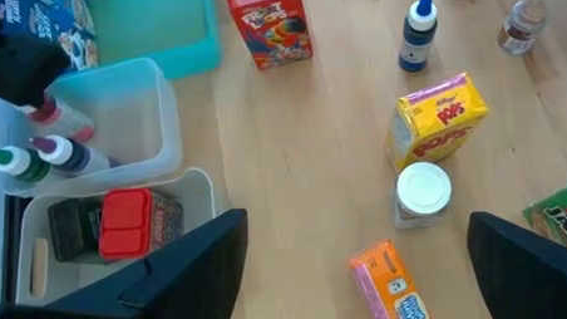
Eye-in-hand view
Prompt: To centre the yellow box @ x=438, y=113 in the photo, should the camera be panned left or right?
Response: right

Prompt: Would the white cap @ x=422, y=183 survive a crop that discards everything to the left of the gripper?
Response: yes

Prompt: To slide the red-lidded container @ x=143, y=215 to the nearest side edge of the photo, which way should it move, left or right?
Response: left

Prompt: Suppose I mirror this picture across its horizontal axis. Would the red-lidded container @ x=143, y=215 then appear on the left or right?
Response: left

